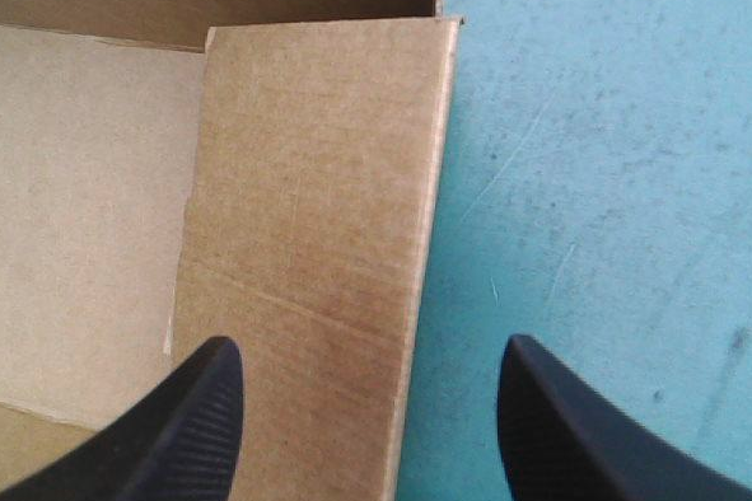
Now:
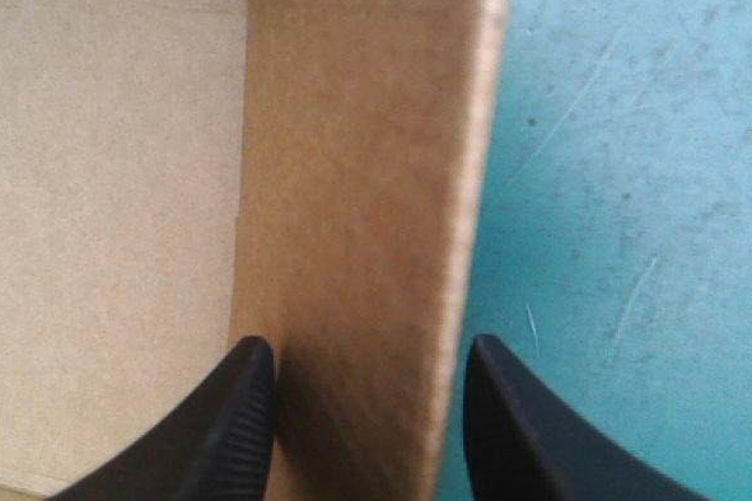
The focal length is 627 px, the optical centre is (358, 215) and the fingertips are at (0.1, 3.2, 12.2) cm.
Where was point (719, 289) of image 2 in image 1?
[613, 265]
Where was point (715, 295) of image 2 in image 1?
[611, 269]
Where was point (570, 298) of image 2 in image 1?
[519, 272]
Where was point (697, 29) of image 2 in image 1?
[592, 103]
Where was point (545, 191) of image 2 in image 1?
[503, 200]
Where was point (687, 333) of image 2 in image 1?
[595, 296]
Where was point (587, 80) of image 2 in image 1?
[527, 131]
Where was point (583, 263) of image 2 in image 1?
[527, 249]
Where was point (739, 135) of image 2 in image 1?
[620, 167]
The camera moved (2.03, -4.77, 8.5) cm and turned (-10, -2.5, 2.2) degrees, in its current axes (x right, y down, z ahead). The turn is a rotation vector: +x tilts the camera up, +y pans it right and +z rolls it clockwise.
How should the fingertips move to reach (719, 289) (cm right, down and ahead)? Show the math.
Match in image 1: (613, 265)
Lens distortion: small
With the camera's turn undone = (613, 265) rotated by (10, 2.5, -2.2) degrees = (646, 145)
Parallax in y = 145 - 289 = -144 px
Pixels from centre = 145 - 215 = -70 px
Depth = (focal length * move down - pixels from centre * move ahead) / parallax = (627 * (-4.77) - (-70) * 8.5) / (-144) = (-2990.79 - (-595)) / (-144) = -2395.79 / (-144) = 16.6 cm
Right of the camera = (x - centre x) * depth / focal length = (719 - 358) * 16.6 / 627 = 9.6 cm
Down from the camera = (y - centre y) * depth / focal length = (289 - 215) * 16.6 / 627 = 2.0 cm
Offset = (right, down, depth) - fingertips = (9.6, 2.0, 16.6) - (0.1, 3.2, 12.2) = (9.5, -1.2, 4.4) cm
Between the fingers? no
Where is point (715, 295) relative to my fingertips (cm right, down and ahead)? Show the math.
Match in image 1: (611, 269)
Lens distortion: small
With the camera's turn undone = (611, 269) rotated by (10, 2.5, -2.2) degrees = (644, 149)
Parallax in y = 149 - 295 = -146 px
Pixels from centre = 149 - 215 = -66 px
Depth = (focal length * move down - pixels from centre * move ahead) / parallax = (627 * (-4.77) - (-66) * 8.5) / (-146) = (-2990.79 - (-561)) / (-146) = -2429.79 / (-146) = 16.6 cm
Right of the camera ~ 9.3 cm
Down from the camera ~ 2.1 cm
Offset = (right, down, depth) - fingertips = (9.3, 2.1, 16.6) - (0.1, 3.2, 12.2) = (9.2, -1.1, 4.4) cm
Between the fingers? no
